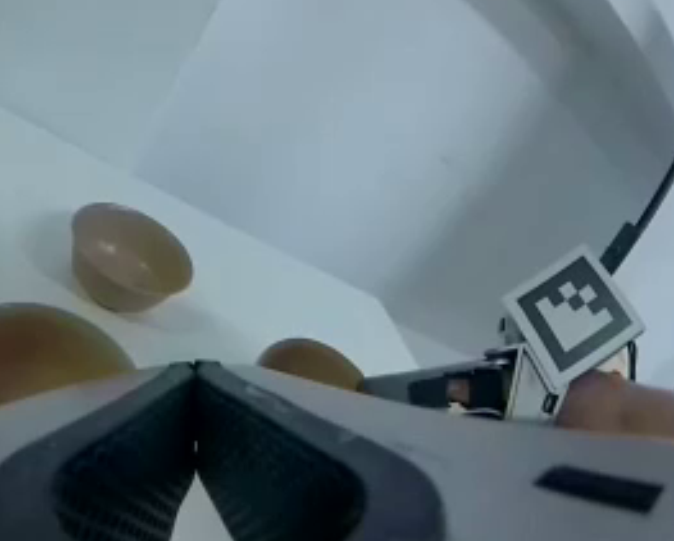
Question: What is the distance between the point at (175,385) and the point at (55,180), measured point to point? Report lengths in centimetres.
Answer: about 39.2 cm

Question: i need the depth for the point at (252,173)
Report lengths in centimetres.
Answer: about 73.7 cm

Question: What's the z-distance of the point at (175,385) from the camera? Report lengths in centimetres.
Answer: about 9.5 cm

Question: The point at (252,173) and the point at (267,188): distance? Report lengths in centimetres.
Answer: about 4.6 cm

